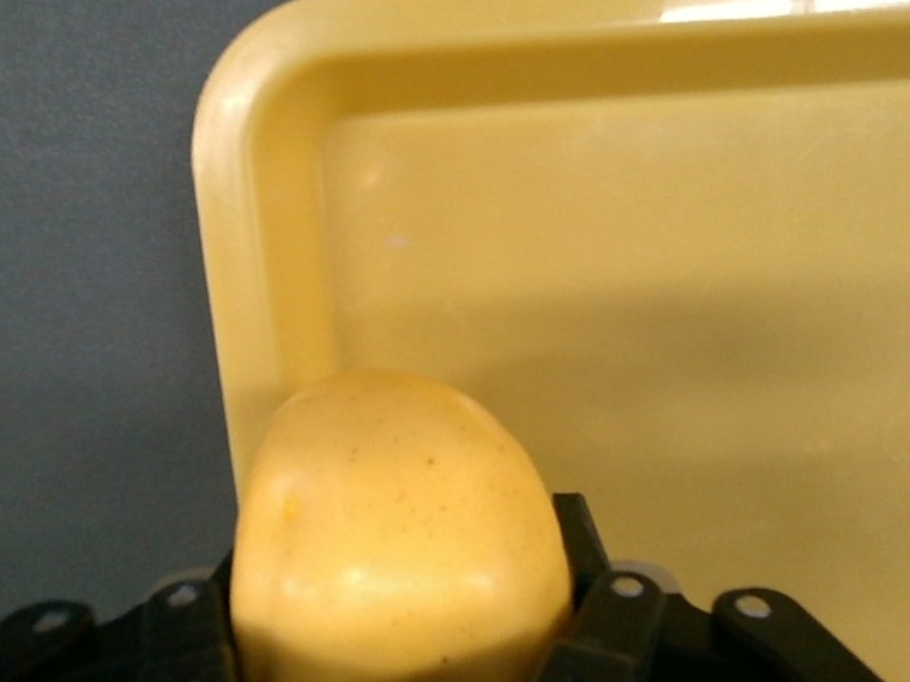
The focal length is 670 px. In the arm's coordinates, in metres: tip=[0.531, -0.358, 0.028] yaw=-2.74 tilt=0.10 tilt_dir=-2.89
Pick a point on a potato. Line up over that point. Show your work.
Potato: pixel (401, 575)
Where the gripper would land: (423, 503)
Gap right in the image ≈ -0.006 m
Gap up in the image ≈ 0.027 m (as if seen from straight overhead; perspective puts the point's pixel below the landing spot)
Image right, in the arm's axes = (cos(yaw), sin(yaw)) = (cos(-2.74), sin(-2.74)) = (-0.920, -0.391)
Image up, in the arm's axes = (-sin(yaw), cos(yaw)) = (0.391, -0.920)
Move = gap right · image right + gap up · image up = -0.006 · (-0.920, -0.391) + 0.027 · (0.391, -0.920) = (0.016, -0.022) m
Goal = tip + move = (0.531, -0.358) + (0.016, -0.022) = (0.547, -0.380) m
Distance to move = √(0.016² + (-0.022)²) = 0.027 m
Lined up before moving (within 0.02 m)? 0.027 ≥ 0.02, so no
